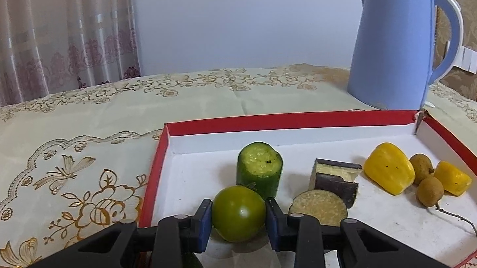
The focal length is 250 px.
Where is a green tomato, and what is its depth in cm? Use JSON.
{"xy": [237, 210], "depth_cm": 13.2}
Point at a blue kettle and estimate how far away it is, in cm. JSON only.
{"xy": [393, 74], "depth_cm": 32.6}
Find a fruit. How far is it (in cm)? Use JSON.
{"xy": [429, 192], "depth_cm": 16.4}
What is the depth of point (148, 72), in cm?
116.4
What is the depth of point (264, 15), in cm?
89.6
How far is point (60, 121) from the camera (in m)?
0.316
